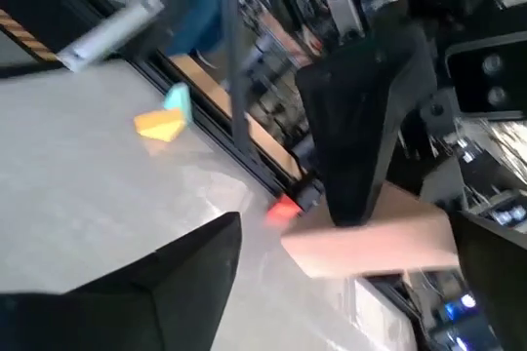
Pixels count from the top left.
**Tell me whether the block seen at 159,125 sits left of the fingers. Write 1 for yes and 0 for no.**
1

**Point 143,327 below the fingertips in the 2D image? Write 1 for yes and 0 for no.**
1

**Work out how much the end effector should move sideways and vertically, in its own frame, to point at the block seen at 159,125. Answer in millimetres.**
213 mm left / 30 mm down

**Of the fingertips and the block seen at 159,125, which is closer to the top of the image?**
the block seen at 159,125

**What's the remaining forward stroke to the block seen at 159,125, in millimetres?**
320 mm

